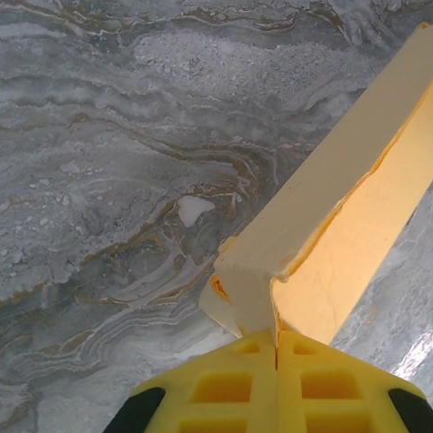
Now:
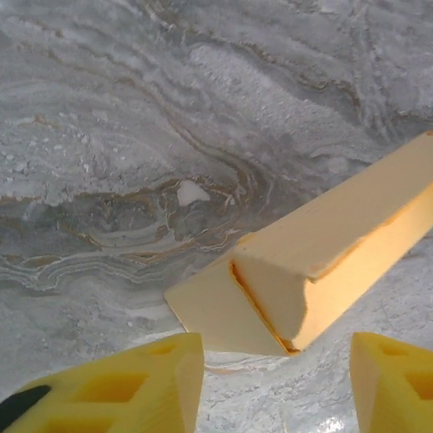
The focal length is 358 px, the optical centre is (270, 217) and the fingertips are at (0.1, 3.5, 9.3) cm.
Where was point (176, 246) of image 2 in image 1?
[199, 270]
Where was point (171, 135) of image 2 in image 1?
[148, 155]
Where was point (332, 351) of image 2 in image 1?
[400, 312]
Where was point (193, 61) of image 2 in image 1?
[140, 61]
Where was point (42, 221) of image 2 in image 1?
[60, 302]
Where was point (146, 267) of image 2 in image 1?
[178, 305]
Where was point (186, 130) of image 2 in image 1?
[161, 143]
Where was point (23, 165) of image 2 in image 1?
[19, 254]
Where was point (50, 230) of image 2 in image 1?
[72, 308]
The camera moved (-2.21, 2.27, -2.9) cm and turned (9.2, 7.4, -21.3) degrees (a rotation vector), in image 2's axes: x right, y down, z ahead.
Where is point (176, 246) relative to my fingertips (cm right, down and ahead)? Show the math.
In image 1: (199, 270)
Lens distortion: small
Without the rotation = (199, 270) rotated by (-9.2, -7.4, 21.3) degrees = (121, 292)
Disparity in x = 121 - 176 = -55 px
Pixels from centre = 121 - 270 = -149 px
Depth = (focal length · move right - pixels from centre · move ahead) / disparity = (358 · (-2.21) - (-149) · (-2.9)) / (-55) = (-791.18 - 432.1) / (-55) = -1223.28 / (-55) = 22.2 cm
Right of the camera = (x - centre x) · depth / focal length = (176 - 270) · 22.2 / 358 = -5.8 cm
Down from the camera = (y - centre y) · depth / focal length = (246 - 217) · 22.2 / 358 = 1.8 cm
From the fingertips = (right, down, depth) - fingertips = (-5.8, 1.8, 22.2) - (0.1, 3.5, 9.3) = (-5.9, -1.7, 12.9) cm
Between the fingers? no
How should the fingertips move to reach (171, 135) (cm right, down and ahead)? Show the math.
In image 1: (148, 155)
Lens distortion: small
Without the rotation = (148, 155) rotated by (-9.2, -7.4, 21.3) degrees = (120, 161)
Disparity in x = 120 - 171 = -51 px
Pixels from centre = 120 - 270 = -150 px
Depth = (focal length · move right - pixels from centre · move ahead) / disparity = (358 · (-2.21) - (-150) · (-2.9)) / (-51) = (-791.18 - 435) / (-51) = -1226.18 / (-51) = 24.0 cm
Right of the camera = (x - centre x) · depth / focal length = (171 - 270) · 24.0 / 358 = -6.6 cm
Down from the camera = (y - centre y) · depth / focal length = (135 - 217) · 24.0 / 358 = -5.5 cm
From the fingertips = (right, down, depth) - fingertips = (-6.6, -5.5, 24.0) - (0.1, 3.5, 9.3) = (-6.7, -9.0, 14.7) cm
Between the fingers? no
